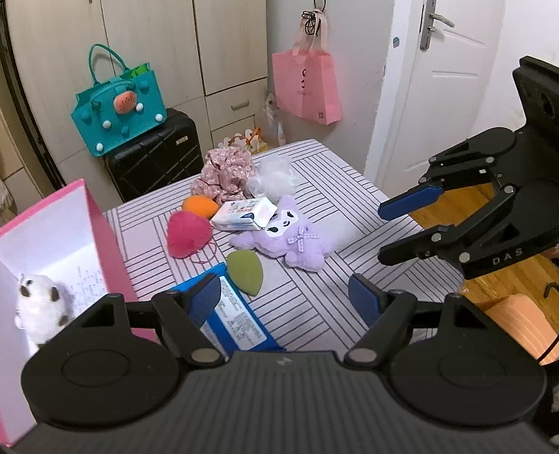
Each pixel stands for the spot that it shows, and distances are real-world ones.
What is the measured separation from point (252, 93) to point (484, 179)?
1205 mm

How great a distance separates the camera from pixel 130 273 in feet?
1.015

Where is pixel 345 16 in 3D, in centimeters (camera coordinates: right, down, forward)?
(21.1, -67.3, 64.7)

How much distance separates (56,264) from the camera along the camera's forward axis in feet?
0.984

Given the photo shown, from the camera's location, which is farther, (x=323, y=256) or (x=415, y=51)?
(x=415, y=51)

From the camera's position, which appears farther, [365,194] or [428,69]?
[428,69]

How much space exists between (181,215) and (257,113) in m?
1.040

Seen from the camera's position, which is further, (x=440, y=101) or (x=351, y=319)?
(x=440, y=101)

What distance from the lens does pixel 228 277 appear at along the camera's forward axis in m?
0.297

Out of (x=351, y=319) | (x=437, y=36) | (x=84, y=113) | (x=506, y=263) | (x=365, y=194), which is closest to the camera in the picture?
(x=506, y=263)

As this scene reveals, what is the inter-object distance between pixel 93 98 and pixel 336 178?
721 millimetres

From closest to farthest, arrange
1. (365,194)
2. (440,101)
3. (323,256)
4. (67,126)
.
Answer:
(323,256) → (365,194) → (67,126) → (440,101)

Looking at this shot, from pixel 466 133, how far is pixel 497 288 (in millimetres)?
885

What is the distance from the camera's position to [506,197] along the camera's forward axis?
0.120 m

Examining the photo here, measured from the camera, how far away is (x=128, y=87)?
62.5 centimetres

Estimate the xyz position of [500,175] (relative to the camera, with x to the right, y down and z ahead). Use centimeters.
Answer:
(15.2, -3.3, 13.6)

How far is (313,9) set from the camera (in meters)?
0.729

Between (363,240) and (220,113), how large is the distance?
101.7 cm

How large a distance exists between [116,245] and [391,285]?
36.4cm

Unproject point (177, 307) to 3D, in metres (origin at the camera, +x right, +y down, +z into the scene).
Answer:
(-0.036, 0.029, 0.088)

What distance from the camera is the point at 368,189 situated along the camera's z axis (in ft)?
1.365

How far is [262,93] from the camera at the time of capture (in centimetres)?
119.7

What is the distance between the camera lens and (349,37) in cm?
68.4
